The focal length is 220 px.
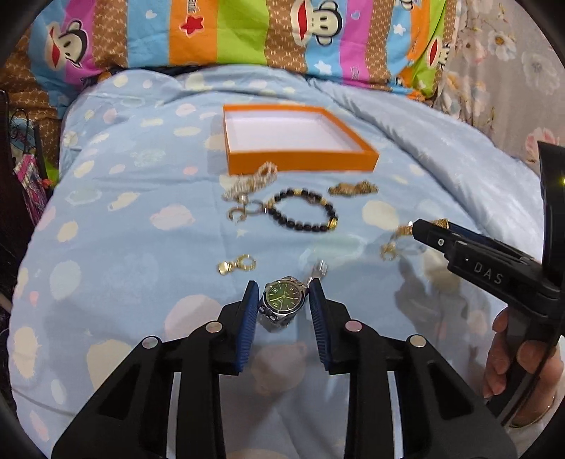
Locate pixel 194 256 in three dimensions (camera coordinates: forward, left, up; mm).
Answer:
(170, 73, -23)

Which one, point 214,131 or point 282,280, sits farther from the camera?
point 214,131

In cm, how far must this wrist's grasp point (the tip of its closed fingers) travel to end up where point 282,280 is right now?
0.3

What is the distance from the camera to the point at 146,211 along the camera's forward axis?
197mm

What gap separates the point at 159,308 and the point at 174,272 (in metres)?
0.034

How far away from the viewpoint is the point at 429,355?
2.08 inches

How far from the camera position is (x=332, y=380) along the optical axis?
117 mm

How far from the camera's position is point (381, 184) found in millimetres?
273

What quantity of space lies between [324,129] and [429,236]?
30.6 cm

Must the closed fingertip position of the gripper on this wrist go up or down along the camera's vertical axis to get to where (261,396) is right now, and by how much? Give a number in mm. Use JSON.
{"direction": "down", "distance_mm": 70}

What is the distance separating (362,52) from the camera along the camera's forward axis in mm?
577

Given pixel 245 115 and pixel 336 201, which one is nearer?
pixel 336 201

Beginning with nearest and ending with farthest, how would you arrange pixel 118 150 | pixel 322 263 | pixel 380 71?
1. pixel 322 263
2. pixel 118 150
3. pixel 380 71

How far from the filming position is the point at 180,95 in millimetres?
424

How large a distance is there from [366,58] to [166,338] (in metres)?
0.961

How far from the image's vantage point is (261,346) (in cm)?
13.0

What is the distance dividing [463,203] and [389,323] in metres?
0.284

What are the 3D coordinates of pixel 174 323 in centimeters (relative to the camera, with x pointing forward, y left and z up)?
(13.1, 7.7, -6.7)

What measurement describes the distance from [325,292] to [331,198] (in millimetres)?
116

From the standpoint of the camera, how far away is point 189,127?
33.4cm

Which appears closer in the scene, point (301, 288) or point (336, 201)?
point (301, 288)

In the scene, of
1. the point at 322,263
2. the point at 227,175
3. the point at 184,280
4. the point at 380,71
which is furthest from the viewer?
the point at 380,71

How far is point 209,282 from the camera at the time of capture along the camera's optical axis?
157 millimetres

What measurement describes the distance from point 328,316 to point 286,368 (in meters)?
0.066

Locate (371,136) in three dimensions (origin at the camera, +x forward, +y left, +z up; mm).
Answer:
(397, -185, 194)

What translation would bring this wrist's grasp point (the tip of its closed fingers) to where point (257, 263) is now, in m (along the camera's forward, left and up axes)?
(0.044, 0.020, 0.007)

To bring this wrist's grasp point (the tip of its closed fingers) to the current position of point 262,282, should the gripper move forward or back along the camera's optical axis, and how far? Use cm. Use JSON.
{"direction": "forward", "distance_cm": 3.2}
